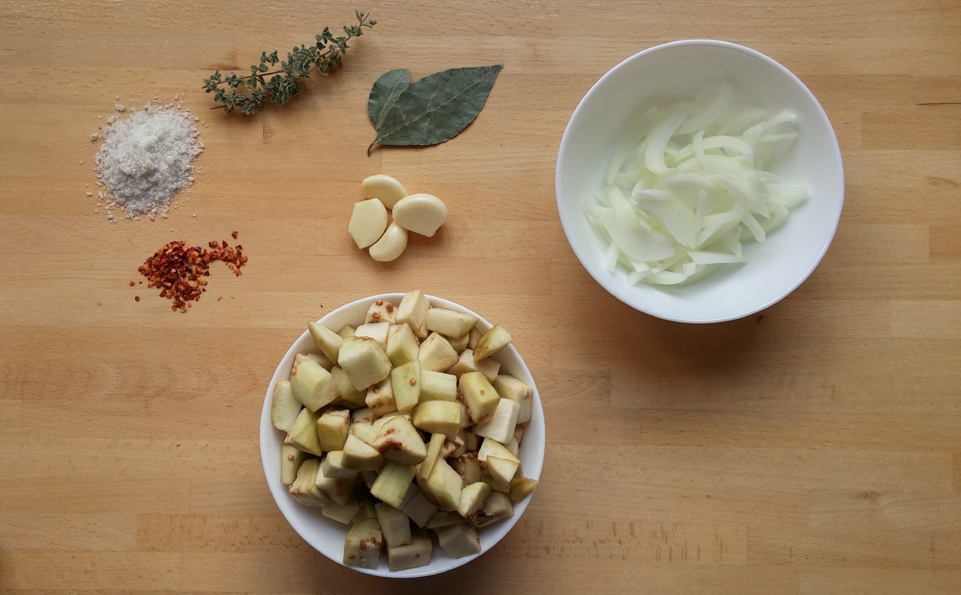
**Question:** Find the true width of the sliced onion at <690, 191>. Report lengths in inches. Format: JSON
**Answer:** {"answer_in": 5.2}

**Question:** What does the pile of coarse salt at <147, 159> measure across? Report lengths in inches. Format: JSON
**Answer:** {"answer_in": 2.3}

**Question:** Would a ruler show the bowl of diced eggplant at <403, 434> as wider than 2 inches? Format: JSON
**Answer:** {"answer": true}

**Question:** How broad is the bowl of sliced onion at <699, 181>? Report lengths in inches. Format: JSON
**Answer:** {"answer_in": 6.2}

**Question:** 3 inches: is the white ceramic bowl at <794, 169> wider than that? Format: JSON
**Answer:** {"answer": true}

